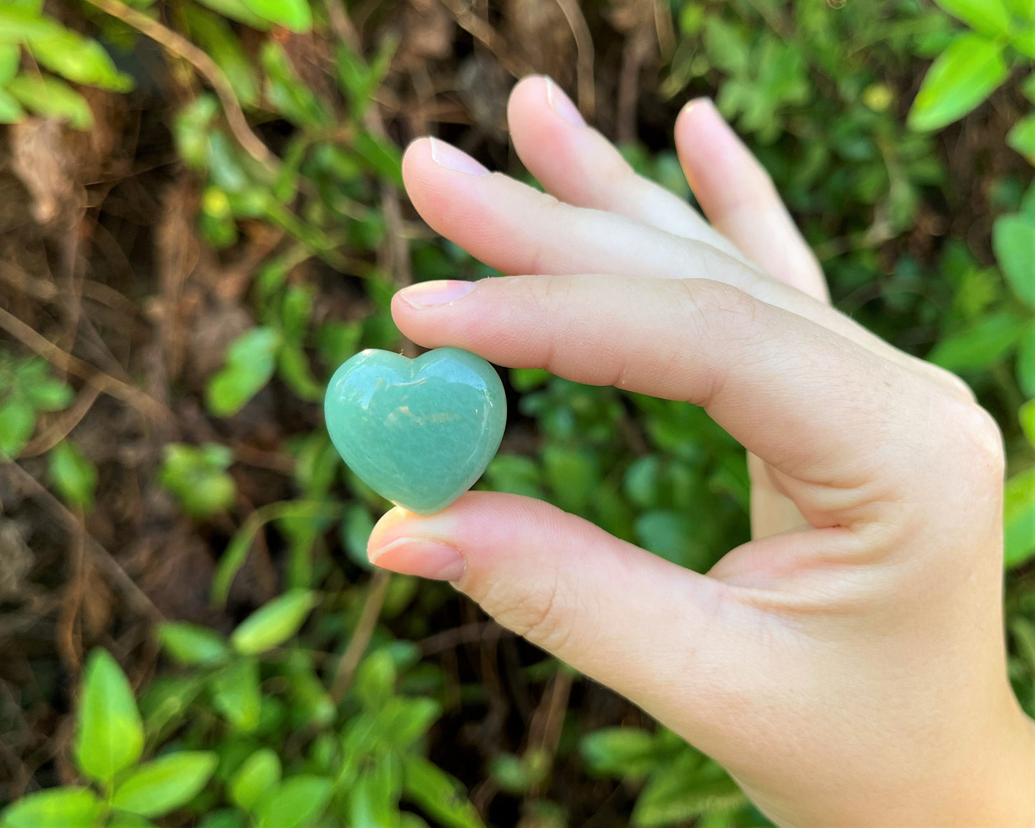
Prompt: Find the distance between the green heart-shaped stone and the camera. [centimeters] No need to be exact. Write numbers in words.
Response: sixteen centimetres

Prompt: Distance from the green leaf near column 107, row 720 to the green heart-shaped stone near column 417, row 422? [centimeters] No need to be exact. Write numbers in words.
Response: nine centimetres

Prompt: If you measured straight from the spot at column 701, row 149 to the spot at column 384, row 377 with a ruler, what would you get? [centimeters] No need to be exact. Write numbers in words.
Response: thirteen centimetres

